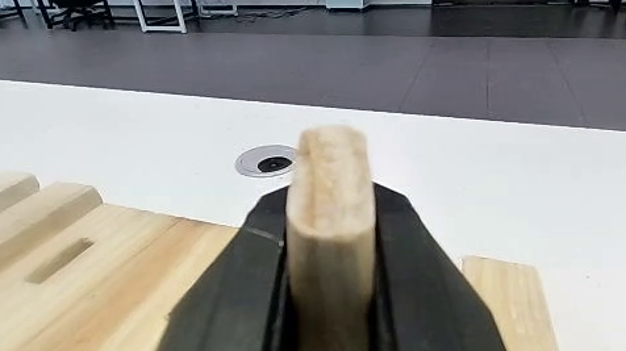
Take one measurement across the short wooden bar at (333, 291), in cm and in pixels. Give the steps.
Physical size ≈ 1.3 cm
Edges: (291, 291), (372, 291)
Size in pixels = 372 − 291 = 81 px
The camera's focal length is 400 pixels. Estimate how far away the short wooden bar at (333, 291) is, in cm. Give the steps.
Distance from the camera = focal length × physical size ÷ size in pixels = 400 × 1.3 ÷ 81 = 6.4 cm
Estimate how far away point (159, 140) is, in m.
0.376
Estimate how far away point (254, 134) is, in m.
0.375
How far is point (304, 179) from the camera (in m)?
0.071
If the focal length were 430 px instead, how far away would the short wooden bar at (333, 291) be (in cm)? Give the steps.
Distance from the camera = focal length × physical size ÷ size in pixels = 430 × 1.3 ÷ 81 = 6.9 cm
